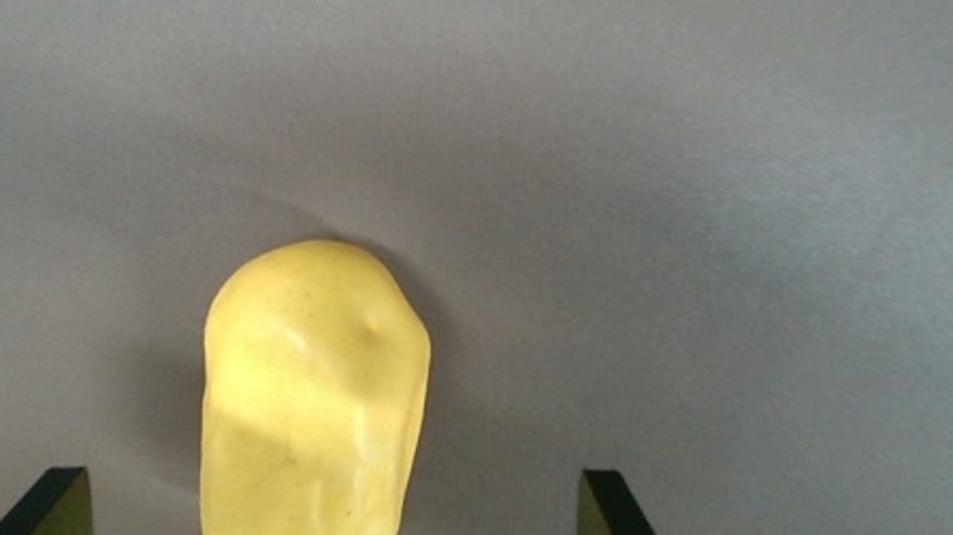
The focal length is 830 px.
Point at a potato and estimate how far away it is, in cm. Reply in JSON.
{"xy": [314, 423], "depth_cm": 16.1}
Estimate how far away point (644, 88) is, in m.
0.204
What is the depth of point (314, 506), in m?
0.166
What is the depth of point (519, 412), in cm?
22.4
